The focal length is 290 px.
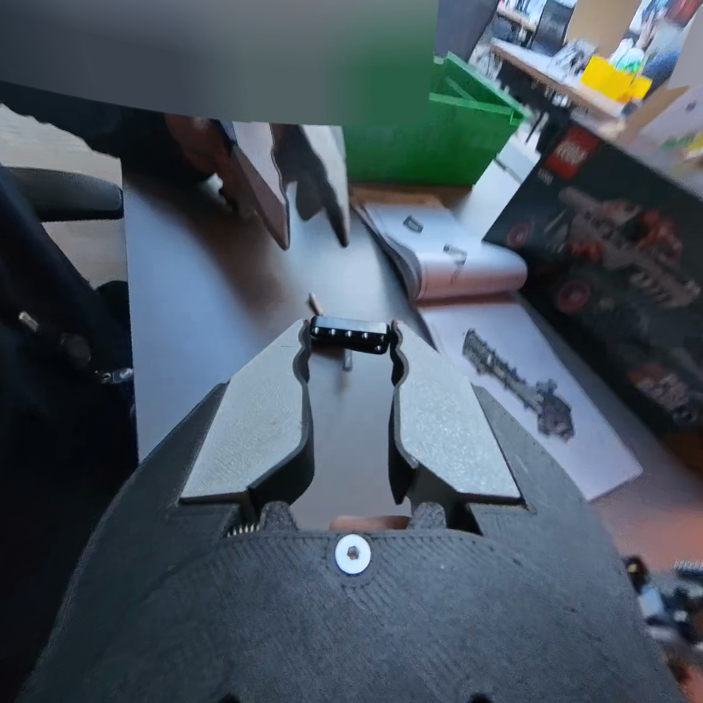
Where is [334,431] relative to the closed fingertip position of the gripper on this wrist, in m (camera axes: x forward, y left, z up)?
(0.042, 0.011, -0.067)

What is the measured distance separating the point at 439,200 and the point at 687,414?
1.137 ft

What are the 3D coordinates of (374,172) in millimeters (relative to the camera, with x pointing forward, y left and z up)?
(380, -30, 230)

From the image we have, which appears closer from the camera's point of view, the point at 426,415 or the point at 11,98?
the point at 426,415

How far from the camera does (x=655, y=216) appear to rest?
22.6cm

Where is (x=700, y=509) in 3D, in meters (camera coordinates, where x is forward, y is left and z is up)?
(0.230, -0.272, -0.123)

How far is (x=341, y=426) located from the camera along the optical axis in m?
0.198

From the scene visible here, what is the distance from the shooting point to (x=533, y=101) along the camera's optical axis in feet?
5.753

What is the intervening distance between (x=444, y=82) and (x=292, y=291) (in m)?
0.492

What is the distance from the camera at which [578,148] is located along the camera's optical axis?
25.4 centimetres

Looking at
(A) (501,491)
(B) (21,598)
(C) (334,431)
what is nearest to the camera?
(A) (501,491)

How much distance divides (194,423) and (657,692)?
96mm

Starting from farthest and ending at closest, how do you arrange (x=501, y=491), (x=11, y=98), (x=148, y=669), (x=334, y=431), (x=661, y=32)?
1. (x=661, y=32)
2. (x=11, y=98)
3. (x=334, y=431)
4. (x=501, y=491)
5. (x=148, y=669)

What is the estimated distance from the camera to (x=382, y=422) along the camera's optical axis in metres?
0.207

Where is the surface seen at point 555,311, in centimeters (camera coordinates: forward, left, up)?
(30.5, -21.2, 4.2)

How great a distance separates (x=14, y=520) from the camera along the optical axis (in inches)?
8.12

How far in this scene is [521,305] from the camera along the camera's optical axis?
0.322 meters

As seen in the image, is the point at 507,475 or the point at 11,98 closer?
the point at 507,475

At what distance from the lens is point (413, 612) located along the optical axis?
43 millimetres

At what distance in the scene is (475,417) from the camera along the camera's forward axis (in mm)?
82

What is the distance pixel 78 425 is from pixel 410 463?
29.2cm

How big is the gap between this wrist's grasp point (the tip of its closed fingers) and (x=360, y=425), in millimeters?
81

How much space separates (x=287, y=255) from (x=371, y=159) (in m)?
0.188

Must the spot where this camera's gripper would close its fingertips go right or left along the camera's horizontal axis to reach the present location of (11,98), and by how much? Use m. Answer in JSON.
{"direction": "left", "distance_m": 0.304}

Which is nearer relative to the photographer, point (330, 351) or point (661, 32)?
point (330, 351)

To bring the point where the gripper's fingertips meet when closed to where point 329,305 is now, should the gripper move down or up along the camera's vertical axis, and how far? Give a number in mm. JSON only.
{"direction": "up", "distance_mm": 26}

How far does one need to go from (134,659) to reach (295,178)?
270 mm
